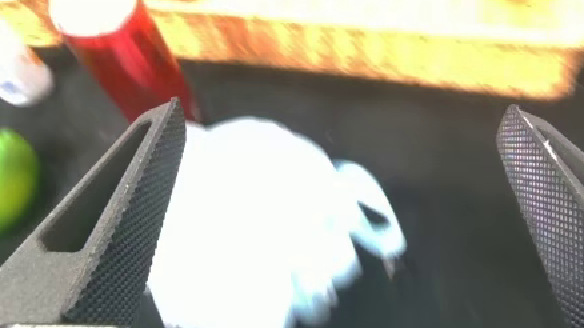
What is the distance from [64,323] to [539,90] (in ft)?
1.213

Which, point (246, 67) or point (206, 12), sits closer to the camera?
point (206, 12)

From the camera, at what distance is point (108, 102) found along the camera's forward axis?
16.02 inches

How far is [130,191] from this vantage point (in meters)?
0.098

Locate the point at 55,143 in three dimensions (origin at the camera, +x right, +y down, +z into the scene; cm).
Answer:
(-21.1, -1.9, 39.3)

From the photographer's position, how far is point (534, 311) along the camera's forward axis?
0.898ft

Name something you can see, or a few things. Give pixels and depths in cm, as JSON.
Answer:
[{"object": "pouf", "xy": [246, 242], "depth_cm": 22.9}]

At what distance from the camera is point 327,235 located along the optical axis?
246 millimetres

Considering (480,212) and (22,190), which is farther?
(22,190)

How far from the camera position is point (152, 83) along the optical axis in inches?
11.84

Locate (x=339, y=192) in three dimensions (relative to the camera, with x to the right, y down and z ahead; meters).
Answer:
(0.028, 0.016, 0.255)

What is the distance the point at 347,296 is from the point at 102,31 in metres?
0.228

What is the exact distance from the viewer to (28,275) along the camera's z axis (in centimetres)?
8.0

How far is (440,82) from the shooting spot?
1.183 feet

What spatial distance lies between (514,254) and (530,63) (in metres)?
0.145

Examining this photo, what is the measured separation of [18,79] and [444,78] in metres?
0.380

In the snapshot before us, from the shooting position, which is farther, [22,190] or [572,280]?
[22,190]

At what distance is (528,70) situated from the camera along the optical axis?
32.7 centimetres
